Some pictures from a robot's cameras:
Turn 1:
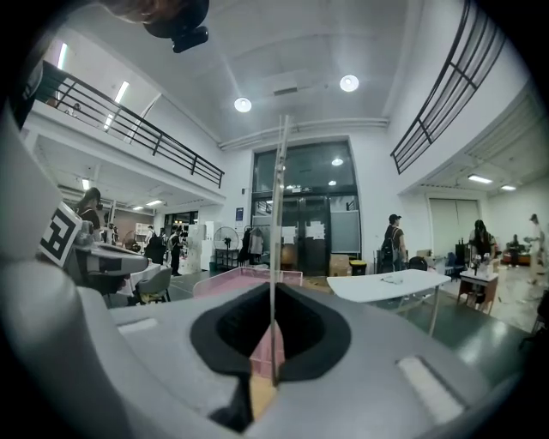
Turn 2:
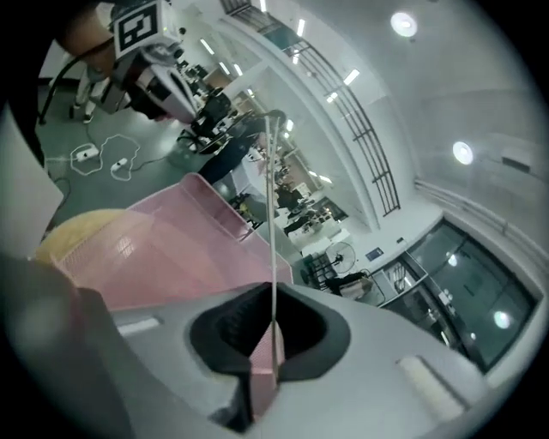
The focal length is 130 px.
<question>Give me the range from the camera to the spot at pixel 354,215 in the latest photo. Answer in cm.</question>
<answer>440</answer>
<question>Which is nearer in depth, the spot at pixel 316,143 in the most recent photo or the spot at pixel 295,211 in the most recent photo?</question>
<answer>spot at pixel 316,143 in the most recent photo</answer>
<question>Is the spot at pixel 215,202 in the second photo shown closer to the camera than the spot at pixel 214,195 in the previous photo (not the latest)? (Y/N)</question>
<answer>Y</answer>
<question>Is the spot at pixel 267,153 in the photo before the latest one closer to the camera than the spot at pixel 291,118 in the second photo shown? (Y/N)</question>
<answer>N</answer>
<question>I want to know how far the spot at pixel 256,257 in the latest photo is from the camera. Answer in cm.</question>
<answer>29</answer>
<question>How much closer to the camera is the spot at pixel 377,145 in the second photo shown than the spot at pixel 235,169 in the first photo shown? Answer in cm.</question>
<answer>192</answer>
